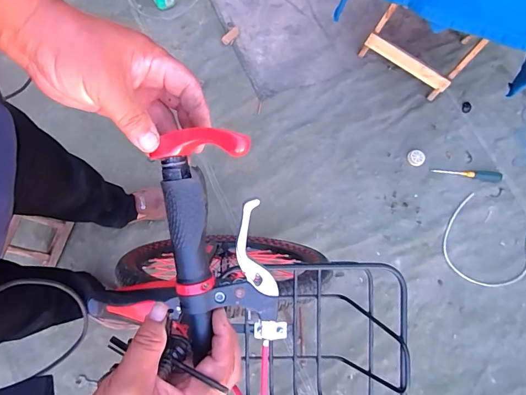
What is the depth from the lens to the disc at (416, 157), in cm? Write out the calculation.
Edge pixels: (406, 158), (425, 158)
Physical span parallel to the image plane: about 6.1 cm
Span in the image = 425 - 406 = 19 px
Focal length: about 370 px
Depth = focal length * physical span / span in the image = 370 * 6.1 / 19 = 118.8 cm
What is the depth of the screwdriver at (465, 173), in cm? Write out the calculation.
Edge pixels: (430, 171), (502, 177)
Physical span parallel to the image plane: about 22.7 cm
Span in the image = sqrt((502 - 430)^2 + (177 - 171)^2) = 72 px
Depth = focal length * physical span / span in the image = 370 * 22.7 / 72 = 116.7 cm
